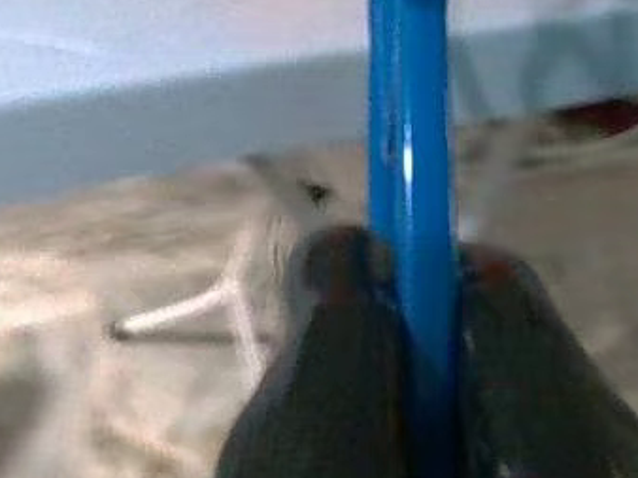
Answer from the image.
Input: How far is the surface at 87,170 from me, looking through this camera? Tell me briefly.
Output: The surface at 87,170 is at a depth of 11.8 inches.
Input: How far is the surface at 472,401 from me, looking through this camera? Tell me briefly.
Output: The surface at 472,401 is at a depth of 2.6 inches.
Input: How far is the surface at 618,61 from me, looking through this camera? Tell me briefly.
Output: The surface at 618,61 is at a depth of 13.1 inches.
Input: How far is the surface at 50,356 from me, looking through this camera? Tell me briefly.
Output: The surface at 50,356 is at a depth of 46.3 inches.
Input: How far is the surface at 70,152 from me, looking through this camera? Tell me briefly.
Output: The surface at 70,152 is at a depth of 11.6 inches.
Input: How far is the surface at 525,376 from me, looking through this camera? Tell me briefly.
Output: The surface at 525,376 is at a depth of 2.5 inches.
